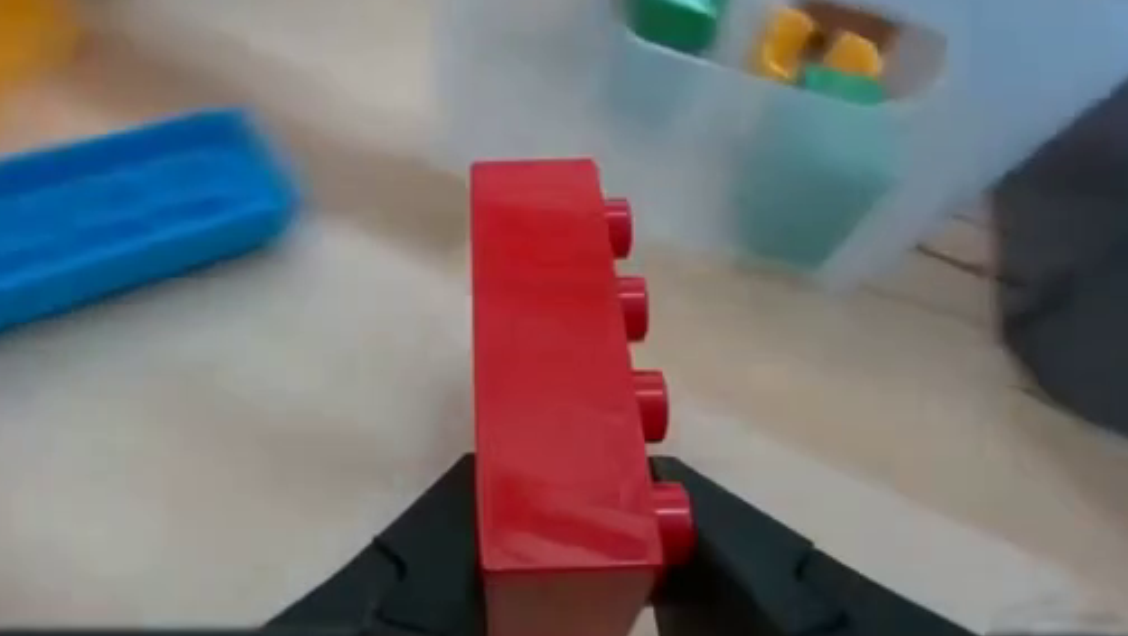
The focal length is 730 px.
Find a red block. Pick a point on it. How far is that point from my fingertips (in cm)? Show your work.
Where the fingertips would meet: pixel (574, 487), depth ≈ 10.9 cm
Red block: pixel (569, 406), depth ≈ 8.5 cm
Forward = object depth − fingertip depth = 8.5 − 10.9 = -2.4 cm
Right of the fingertips ≈ -0.3 cm
Down from the fingertips ≈ -1.3 cm
Total distance = √(forward² + right² + down²) = √((-2.4)² + (-0.3)² + (-1.3)²) = 2.7 cm
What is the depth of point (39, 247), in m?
0.13
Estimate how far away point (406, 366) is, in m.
0.15
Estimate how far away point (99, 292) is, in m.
0.14
